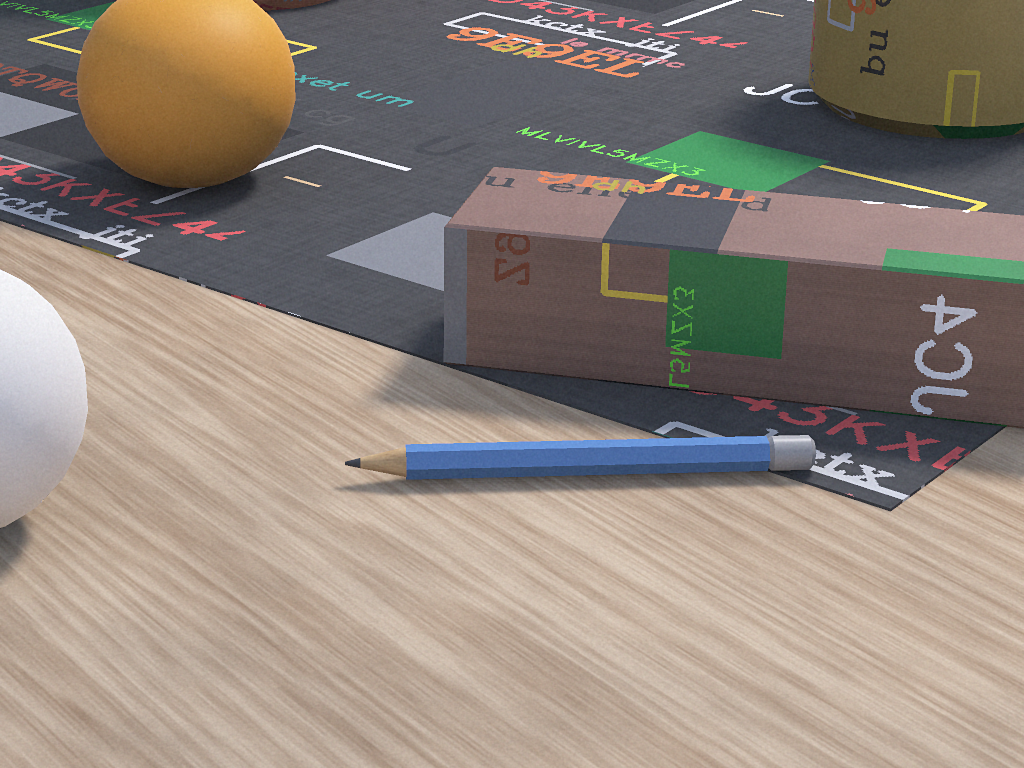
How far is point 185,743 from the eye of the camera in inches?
15.07

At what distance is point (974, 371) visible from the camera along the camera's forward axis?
50.2 cm

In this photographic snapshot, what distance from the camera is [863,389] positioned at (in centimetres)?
51.0

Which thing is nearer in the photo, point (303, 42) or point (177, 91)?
point (177, 91)

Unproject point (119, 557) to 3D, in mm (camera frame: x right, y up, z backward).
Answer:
(-79, -35, -444)

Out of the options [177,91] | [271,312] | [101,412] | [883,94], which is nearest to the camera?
[101,412]

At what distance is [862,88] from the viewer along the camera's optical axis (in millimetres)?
708

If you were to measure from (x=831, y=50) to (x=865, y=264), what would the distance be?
233 mm

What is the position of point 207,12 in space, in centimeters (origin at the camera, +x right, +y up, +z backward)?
(-8.6, 10.5, -62.3)

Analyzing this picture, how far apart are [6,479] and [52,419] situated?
1.5cm

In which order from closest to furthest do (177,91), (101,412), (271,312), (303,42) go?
1. (101,412)
2. (271,312)
3. (177,91)
4. (303,42)

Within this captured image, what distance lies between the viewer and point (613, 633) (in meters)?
0.42

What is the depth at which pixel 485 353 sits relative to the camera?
530 mm

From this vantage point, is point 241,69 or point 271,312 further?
point 241,69

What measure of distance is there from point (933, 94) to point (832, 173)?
50mm

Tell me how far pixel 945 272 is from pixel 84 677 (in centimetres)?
21.4

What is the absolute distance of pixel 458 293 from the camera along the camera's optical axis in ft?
1.72

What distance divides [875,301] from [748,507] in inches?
2.53

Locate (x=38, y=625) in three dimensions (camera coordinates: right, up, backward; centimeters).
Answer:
(-9.0, -4.6, -41.9)

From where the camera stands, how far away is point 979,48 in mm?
689

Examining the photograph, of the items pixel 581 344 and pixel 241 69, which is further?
pixel 241 69

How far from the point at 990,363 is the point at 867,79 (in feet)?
0.74

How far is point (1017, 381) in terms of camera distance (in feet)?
1.64
